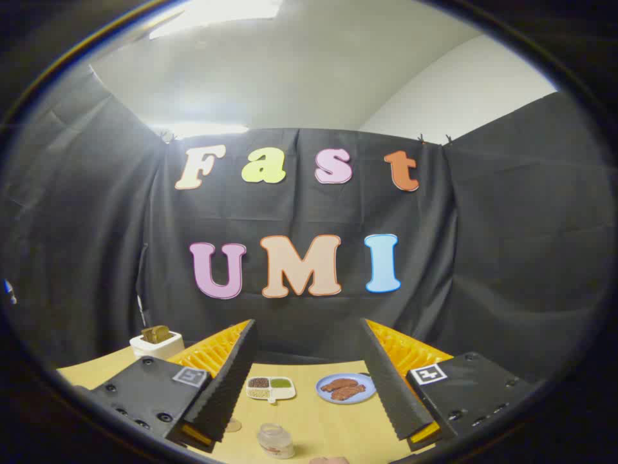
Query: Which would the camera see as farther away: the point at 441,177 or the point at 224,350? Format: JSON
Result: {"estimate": "point at 441,177"}
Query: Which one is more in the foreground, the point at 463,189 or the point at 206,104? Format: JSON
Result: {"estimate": "point at 463,189"}
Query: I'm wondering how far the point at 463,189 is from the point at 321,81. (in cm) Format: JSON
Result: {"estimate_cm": 135.6}
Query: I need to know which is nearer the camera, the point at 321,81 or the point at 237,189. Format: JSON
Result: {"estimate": "point at 237,189"}
